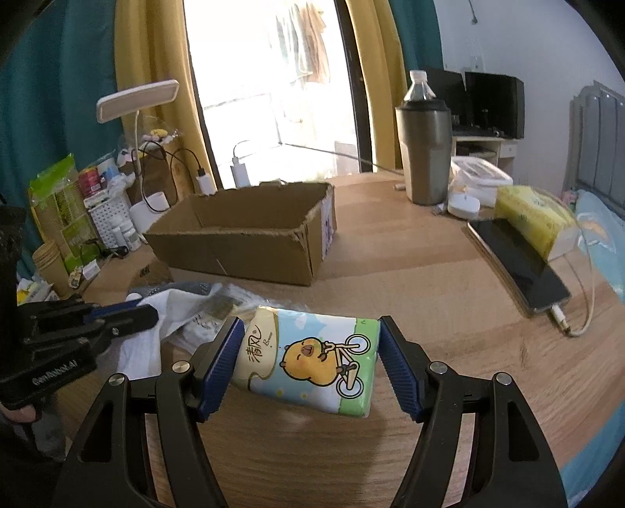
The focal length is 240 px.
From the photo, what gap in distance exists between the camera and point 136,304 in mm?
145

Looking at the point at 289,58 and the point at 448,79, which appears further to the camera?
the point at 289,58

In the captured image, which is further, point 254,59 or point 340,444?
point 254,59

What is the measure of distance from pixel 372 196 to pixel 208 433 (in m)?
0.41

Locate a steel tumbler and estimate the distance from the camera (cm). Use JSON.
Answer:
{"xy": [424, 156], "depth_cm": 29.9}

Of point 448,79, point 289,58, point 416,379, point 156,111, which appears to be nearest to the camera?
point 416,379

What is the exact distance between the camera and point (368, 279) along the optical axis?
0.788 feet

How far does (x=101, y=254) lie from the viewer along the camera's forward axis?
0.39 meters

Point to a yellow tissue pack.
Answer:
(535, 219)

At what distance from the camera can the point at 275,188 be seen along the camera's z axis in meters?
0.32

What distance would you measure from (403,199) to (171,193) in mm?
515

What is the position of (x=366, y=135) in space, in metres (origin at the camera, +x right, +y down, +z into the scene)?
(0.309, -0.648, 1.158)

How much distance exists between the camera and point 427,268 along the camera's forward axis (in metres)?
0.23

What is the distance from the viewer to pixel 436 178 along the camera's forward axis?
31.3 cm

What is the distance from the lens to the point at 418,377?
0.07 meters

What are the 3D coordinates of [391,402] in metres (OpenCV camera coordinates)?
(0.056, 0.100, 0.135)

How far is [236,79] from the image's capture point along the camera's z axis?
146.6 centimetres

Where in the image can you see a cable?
[558,316]

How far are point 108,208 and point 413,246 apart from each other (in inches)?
22.95

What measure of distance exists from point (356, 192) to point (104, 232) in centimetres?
55.3
